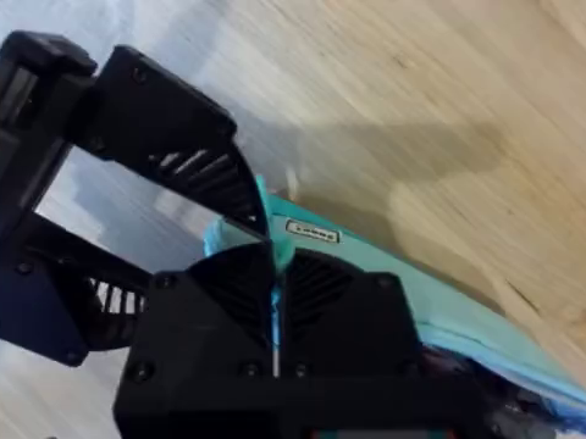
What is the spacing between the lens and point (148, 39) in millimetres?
291

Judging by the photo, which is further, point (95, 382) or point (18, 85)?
point (95, 382)

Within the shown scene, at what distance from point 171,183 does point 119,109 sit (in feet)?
0.110

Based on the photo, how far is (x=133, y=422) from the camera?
11.8cm

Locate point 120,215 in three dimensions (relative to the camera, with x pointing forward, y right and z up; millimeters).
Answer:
(304, -120, 3)

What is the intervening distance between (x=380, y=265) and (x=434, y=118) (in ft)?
0.391

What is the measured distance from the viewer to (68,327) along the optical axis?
0.606 feet

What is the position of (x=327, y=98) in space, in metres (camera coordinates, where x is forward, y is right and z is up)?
(0.293, 0.023, 0.080)

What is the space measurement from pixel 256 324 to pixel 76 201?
213 millimetres

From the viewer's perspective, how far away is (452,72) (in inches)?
11.41

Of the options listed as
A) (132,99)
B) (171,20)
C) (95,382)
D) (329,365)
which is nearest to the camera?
(329,365)

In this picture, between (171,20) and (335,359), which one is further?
(171,20)

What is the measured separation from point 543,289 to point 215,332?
252 millimetres

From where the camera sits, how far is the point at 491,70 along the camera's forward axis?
0.289m

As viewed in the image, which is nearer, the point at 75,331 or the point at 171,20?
the point at 75,331

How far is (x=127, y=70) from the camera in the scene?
0.491 ft

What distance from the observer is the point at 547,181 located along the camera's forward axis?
29.7cm

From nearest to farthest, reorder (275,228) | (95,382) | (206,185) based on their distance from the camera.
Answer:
(206,185)
(275,228)
(95,382)

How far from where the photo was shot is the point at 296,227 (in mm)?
232

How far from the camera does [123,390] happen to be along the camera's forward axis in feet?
0.402

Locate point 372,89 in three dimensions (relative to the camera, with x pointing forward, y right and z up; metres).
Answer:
(0.292, 0.052, 0.085)

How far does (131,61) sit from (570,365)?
327 millimetres

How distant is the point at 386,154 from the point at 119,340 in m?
0.196
